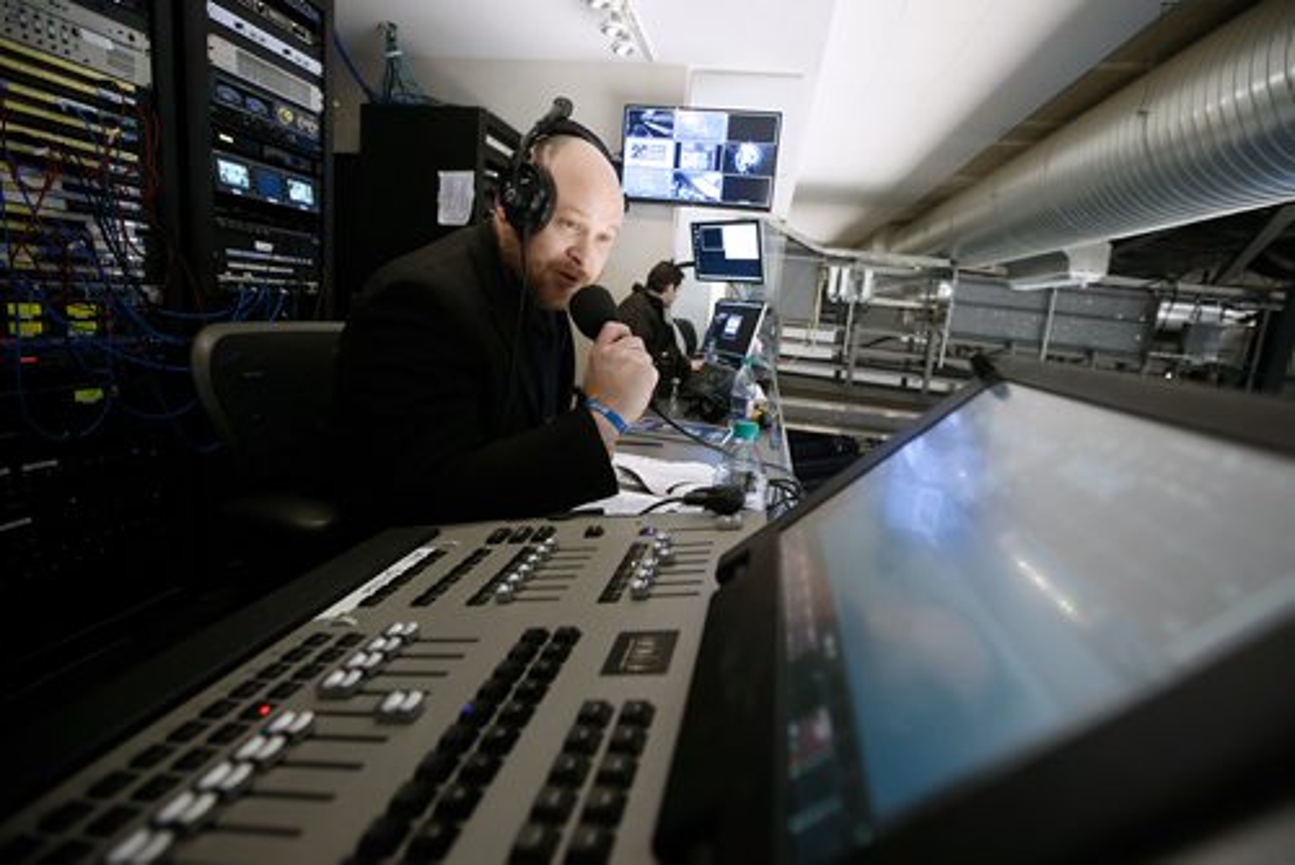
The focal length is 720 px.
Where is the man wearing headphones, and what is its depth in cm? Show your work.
Location: (493, 353)
Edges: (415, 519), (591, 135)
Apparent span = √((591 − 415)² + (519 − 135)²) = 422 px
Physical span ≈ 71.4 cm
Distance from the camera = focal length × physical span ÷ apparent span = 720 × 71.4 ÷ 422 = 121.8 cm
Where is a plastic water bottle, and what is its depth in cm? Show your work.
Location: (744, 464)
Edges: (739, 420), (749, 508)
Apparent span = √((749 − 739)² + (508 − 420)²) = 89 px
Physical span ≈ 19.3 cm
Distance from the camera = focal length × physical span ÷ apparent span = 720 × 19.3 ÷ 89 = 156.1 cm
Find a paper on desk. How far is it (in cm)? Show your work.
Location: (653, 483)
Edges: (586, 506), (713, 472)
Apparent span = √((713 − 586)² + (506 − 472)²) = 131 px
Physical span ≈ 26.1 cm
Distance from the camera = focal length × physical span ÷ apparent span = 720 × 26.1 ÷ 131 = 143.5 cm
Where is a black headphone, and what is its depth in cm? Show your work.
Location: (537, 179)
Edges: (514, 226), (571, 104)
Apparent span = √((571 − 514)² + (226 − 104)²) = 135 px
Physical span ≈ 24.7 cm
Distance from the camera = focal length × physical span ÷ apparent span = 720 × 24.7 ÷ 135 = 131.7 cm
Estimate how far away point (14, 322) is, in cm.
138.3
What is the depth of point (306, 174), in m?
2.073
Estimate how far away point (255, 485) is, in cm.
136.4
